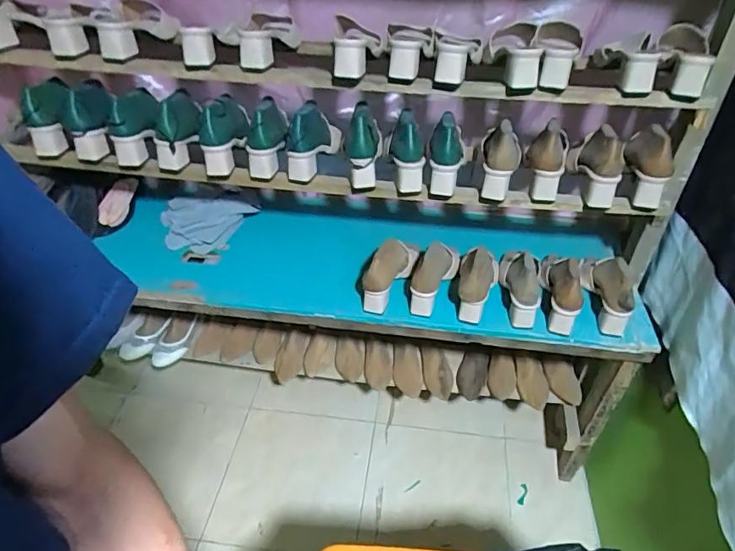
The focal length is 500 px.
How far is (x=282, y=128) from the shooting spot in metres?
1.018

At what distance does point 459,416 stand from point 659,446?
2.182 feet

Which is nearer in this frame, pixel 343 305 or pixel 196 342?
pixel 343 305

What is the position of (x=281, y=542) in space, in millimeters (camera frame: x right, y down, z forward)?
(-227, 709, 1335)

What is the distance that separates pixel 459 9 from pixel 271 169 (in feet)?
1.758

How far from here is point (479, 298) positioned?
1.000 m

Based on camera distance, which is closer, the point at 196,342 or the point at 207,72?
the point at 207,72

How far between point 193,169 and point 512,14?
2.491 ft

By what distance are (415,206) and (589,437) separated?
78.0 centimetres

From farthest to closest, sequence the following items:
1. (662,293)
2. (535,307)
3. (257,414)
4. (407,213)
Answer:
(257,414)
(407,213)
(662,293)
(535,307)

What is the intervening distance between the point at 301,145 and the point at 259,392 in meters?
0.974

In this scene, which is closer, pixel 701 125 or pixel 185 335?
pixel 701 125

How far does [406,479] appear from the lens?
4.833 ft

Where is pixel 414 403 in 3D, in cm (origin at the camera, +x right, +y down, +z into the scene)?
(15.9, 43.0, 166.5)

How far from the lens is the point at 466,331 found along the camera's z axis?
1059 millimetres

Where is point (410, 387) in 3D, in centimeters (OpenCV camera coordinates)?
(12.4, 32.2, 142.5)

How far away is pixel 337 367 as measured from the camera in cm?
144.4

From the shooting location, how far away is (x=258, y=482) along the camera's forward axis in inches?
58.81

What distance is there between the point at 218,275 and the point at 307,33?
1.899ft

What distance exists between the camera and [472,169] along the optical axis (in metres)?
1.104

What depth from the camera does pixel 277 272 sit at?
1214 millimetres

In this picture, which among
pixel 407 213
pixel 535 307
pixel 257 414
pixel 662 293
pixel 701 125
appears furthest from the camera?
pixel 257 414

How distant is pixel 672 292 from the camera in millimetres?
1077
